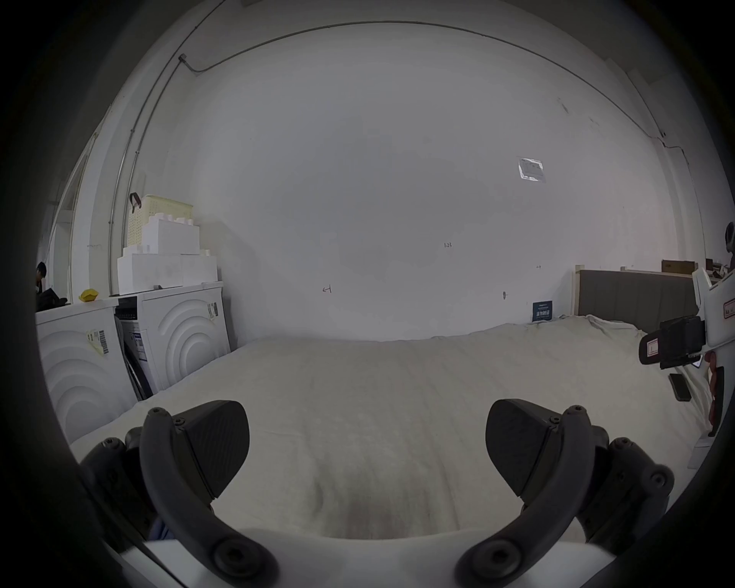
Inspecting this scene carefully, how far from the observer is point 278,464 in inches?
11.61

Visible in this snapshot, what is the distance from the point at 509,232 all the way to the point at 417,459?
1215 millimetres

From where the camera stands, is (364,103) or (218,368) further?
(364,103)

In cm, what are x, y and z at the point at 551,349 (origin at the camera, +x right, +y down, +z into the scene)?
(72.9, 21.6, 64.4)

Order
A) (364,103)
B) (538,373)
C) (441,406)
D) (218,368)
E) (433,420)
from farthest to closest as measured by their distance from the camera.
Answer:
(364,103) > (218,368) > (538,373) > (441,406) > (433,420)

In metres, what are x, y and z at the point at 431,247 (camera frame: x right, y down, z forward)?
(0.324, -0.246, 1.070)

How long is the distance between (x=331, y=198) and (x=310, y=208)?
12.4 cm

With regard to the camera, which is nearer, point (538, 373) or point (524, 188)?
point (538, 373)

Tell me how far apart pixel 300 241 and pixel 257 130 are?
2.848ft

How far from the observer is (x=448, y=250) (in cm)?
106.8

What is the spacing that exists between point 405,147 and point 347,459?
1338mm

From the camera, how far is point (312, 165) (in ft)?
3.428

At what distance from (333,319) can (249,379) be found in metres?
0.571

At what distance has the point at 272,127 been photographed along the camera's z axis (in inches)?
40.19

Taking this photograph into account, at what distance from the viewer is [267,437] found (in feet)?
1.202

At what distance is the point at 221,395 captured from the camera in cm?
50.2

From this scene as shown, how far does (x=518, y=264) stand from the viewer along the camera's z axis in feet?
3.461

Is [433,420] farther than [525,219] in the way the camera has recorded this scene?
No

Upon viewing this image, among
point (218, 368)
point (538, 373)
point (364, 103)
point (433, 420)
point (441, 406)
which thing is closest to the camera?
point (433, 420)

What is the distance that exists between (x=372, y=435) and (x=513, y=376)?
0.458 m

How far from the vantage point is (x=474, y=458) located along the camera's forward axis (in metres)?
0.285

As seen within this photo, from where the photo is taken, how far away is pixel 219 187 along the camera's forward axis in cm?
107.5

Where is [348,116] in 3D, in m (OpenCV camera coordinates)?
(-0.114, -1.058, 1.000)
